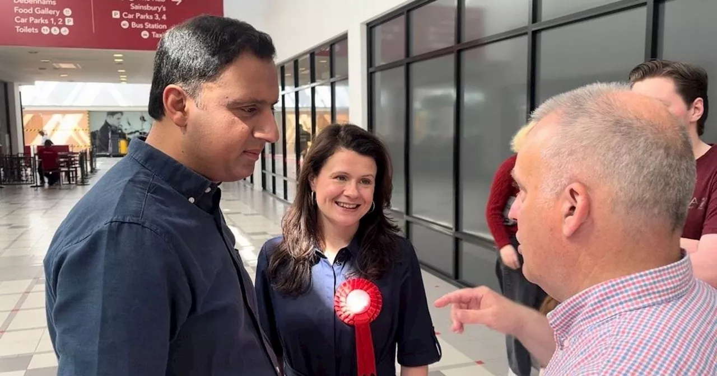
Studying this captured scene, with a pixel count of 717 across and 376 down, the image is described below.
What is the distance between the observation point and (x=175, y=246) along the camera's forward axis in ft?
2.89

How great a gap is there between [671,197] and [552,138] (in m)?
0.18

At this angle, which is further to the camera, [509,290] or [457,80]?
[457,80]

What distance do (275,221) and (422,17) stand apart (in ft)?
14.2

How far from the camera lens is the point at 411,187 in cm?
591

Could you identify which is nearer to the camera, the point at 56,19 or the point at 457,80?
the point at 457,80

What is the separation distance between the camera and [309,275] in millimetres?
1661

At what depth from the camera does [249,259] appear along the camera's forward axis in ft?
19.3

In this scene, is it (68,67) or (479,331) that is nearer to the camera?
(479,331)

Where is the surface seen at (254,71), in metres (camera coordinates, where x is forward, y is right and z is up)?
(1.00, -0.19, 0.22)

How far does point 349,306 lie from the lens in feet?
5.16

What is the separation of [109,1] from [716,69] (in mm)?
8843

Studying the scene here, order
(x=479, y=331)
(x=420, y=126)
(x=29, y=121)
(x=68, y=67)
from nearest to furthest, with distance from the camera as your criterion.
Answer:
(x=479, y=331), (x=420, y=126), (x=68, y=67), (x=29, y=121)

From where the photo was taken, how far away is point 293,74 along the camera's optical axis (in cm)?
1041

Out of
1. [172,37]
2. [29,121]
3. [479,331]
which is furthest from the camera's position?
[29,121]

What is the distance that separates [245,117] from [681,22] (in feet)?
9.37

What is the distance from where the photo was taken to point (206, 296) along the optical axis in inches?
37.1

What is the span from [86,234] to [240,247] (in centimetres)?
584

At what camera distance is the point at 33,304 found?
4648 mm

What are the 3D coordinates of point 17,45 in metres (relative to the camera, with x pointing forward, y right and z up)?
(8.62, -5.50, 2.31)

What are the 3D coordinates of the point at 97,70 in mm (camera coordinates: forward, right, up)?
(15141, -7402, 3324)

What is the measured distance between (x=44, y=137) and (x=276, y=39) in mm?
12029

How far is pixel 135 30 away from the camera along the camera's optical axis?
29.4 feet
